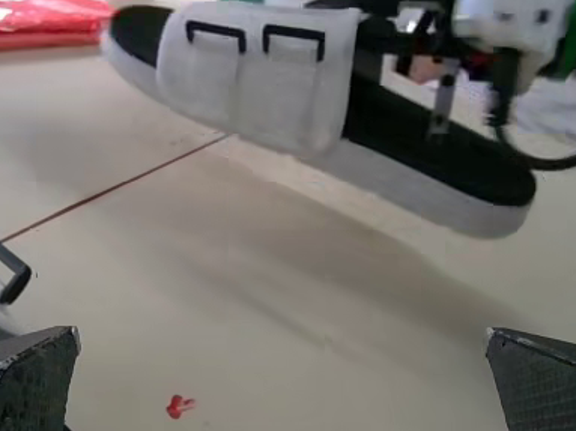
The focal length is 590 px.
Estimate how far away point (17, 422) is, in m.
0.074
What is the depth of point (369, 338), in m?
0.314
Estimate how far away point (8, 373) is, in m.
0.073
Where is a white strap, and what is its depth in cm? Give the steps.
Location: (256, 72)
Endpoints: (245, 137), (263, 6)
Size in the image = sqrt((263 - 245)**2 + (137 - 6)**2) = 132 px
Physical size ~ 6.4 cm
Depth = focal length * physical size / size in the image = 590 * 6.4 / 132 = 28.6 cm
